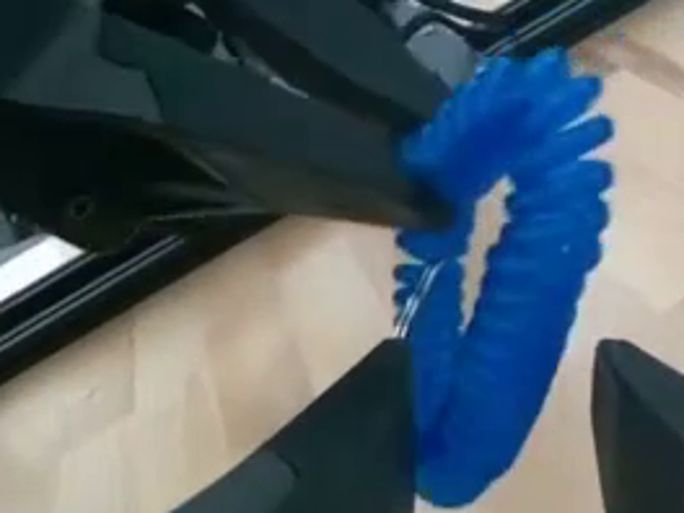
The camera sees the spot at pixel x=86, y=382 at a depth of 493 millimetres.
The camera sees the spot at pixel x=273, y=387 at a depth of 401 millimetres.
The camera sees the spot at pixel x=125, y=361 at a depth of 490 millimetres.
The camera sees the spot at pixel x=423, y=205 at a depth of 118 millimetres.
